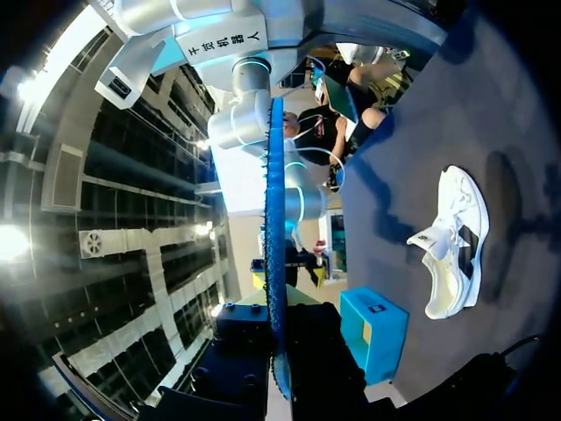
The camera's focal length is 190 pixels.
Input: How far away from the viewer does the spot at pixel [195, 168] sit? Reply in plain English.
Output: Somewhere near 6.03 m.
Input: Tell me which of the spot at pixel [379, 281] and the spot at pixel [355, 142] is more distant from the lens. Reply in plain English.
Output: the spot at pixel [355, 142]
Input: I'd like the distance from the camera to the spot at pixel [150, 225]. Reply in plain English.
Output: The spot at pixel [150, 225] sits about 4.02 m away.
